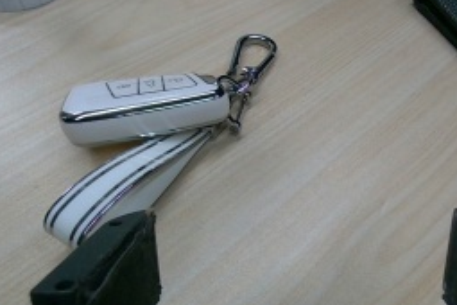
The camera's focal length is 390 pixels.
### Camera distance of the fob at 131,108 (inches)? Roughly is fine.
6 inches

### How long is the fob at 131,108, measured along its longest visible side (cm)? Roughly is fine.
6 centimeters

